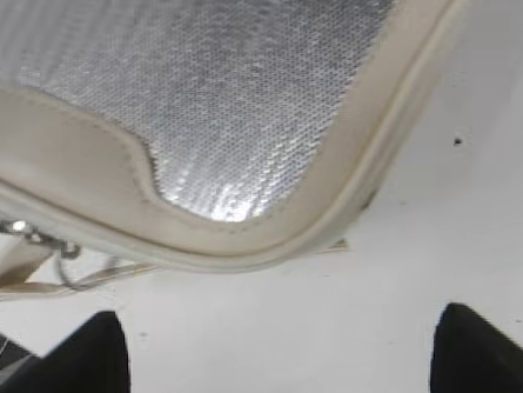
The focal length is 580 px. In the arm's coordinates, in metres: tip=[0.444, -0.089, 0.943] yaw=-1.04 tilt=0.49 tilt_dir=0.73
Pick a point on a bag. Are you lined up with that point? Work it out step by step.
Bag: at (188, 121)
Where the gripper would land: (309, 304)
Gap right in the image: about -0.027 m
Gap up in the image: about 0.058 m
Image right, in the arm's axes = (cos(yaw), sin(yaw)) = (cos(-1.04), sin(-1.04)) = (0.506, -0.862)
Image up, in the arm's axes = (-sin(yaw), cos(yaw)) = (0.862, 0.506)
Move = gap right * image right + gap up * image up = -0.027 * (0.506, -0.862) + 0.058 * (0.862, 0.506) = (0.036, 0.053) m
New position = tip + move = (0.444, -0.089) + (0.036, 0.053) = (0.480, -0.036) m
Distance to move = sqrt(0.036^2 + 0.053^2) = 0.064 m
Lined up (within 0.02 m)? 0.064 >= 0.02, so no
